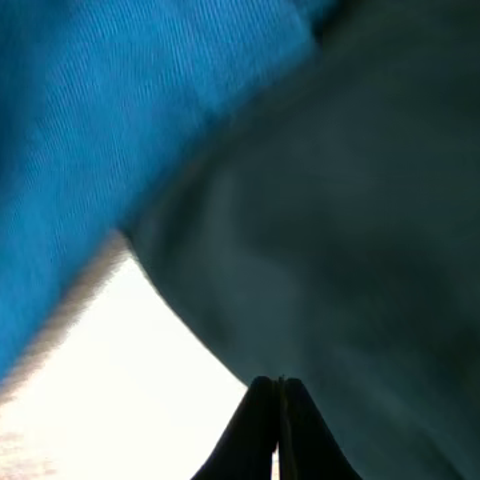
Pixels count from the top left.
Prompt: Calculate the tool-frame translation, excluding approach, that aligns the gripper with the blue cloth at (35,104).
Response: 6.9 centimetres to the left, 5.5 centimetres up

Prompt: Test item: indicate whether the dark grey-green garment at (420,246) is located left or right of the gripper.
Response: right

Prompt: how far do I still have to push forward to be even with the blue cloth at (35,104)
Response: approx. 5.6 centimetres

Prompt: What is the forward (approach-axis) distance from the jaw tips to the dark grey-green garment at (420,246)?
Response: approx. 3.5 centimetres

